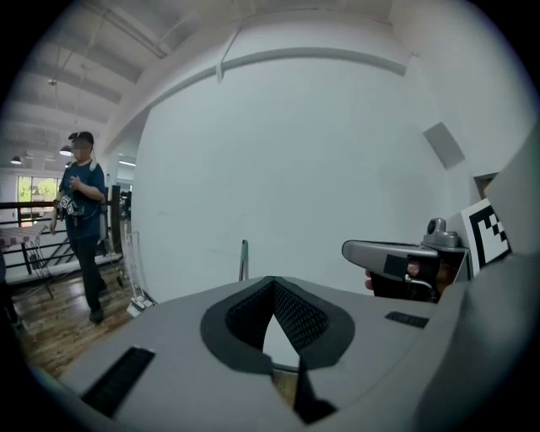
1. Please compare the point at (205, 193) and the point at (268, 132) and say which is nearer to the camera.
the point at (268, 132)
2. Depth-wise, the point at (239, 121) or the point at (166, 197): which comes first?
the point at (239, 121)
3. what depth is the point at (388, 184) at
42.6 cm
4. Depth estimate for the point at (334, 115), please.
45.2 cm
